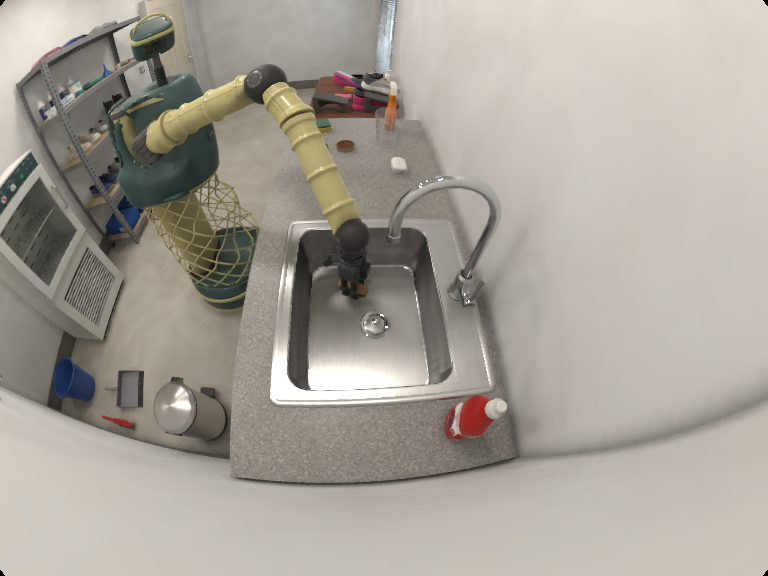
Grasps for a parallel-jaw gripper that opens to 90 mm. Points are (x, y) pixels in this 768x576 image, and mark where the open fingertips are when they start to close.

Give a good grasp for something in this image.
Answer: [[479, 391], [504, 429]]

